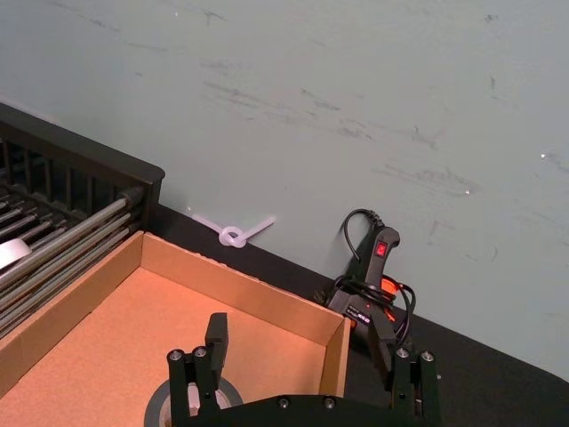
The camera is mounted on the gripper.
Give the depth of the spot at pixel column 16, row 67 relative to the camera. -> 41.4cm.
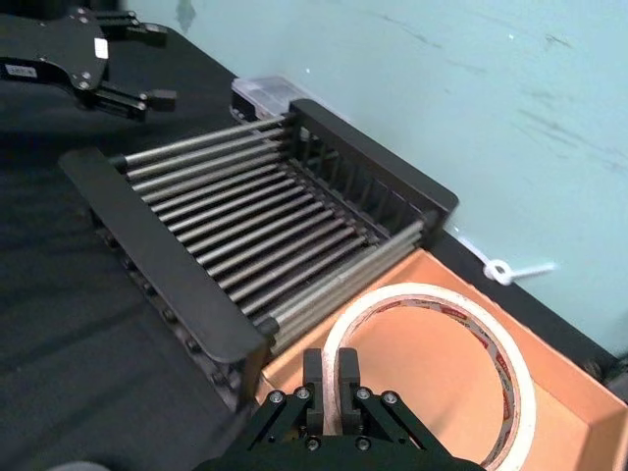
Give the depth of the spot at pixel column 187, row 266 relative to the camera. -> 24.1cm.
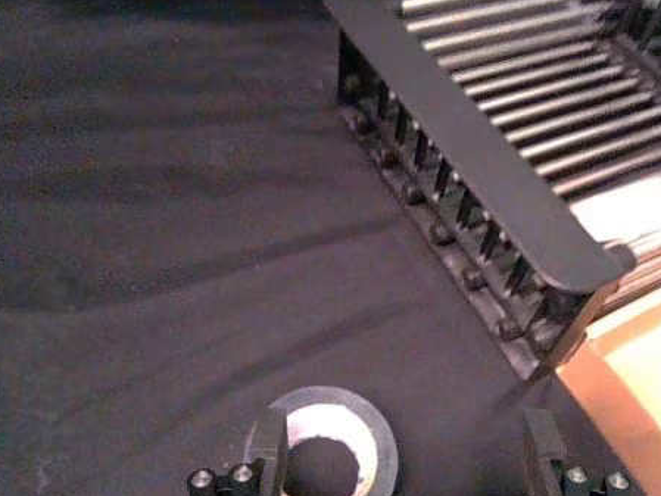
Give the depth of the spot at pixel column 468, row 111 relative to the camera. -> 25.6cm.
